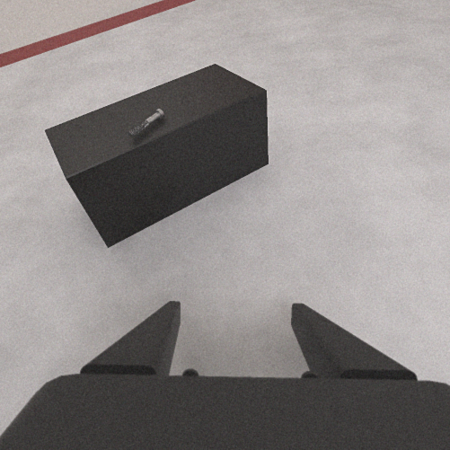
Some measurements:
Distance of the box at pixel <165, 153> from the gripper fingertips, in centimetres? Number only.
10.6
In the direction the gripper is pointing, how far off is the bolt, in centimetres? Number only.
5.0
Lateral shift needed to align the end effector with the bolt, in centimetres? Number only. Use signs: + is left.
5.3
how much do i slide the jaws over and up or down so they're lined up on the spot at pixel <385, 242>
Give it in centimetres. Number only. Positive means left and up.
(-9.3, 2.7)
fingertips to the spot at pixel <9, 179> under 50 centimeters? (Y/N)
Y
